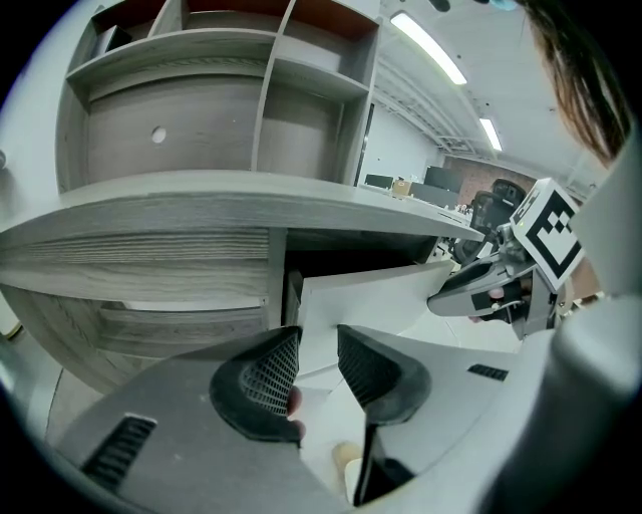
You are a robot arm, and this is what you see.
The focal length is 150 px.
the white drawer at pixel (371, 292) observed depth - 112 mm
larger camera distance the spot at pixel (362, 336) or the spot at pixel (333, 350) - the spot at pixel (333, 350)
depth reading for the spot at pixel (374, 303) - 119 mm
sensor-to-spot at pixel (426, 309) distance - 180 mm
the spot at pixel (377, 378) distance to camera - 66 mm
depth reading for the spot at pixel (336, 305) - 104 mm
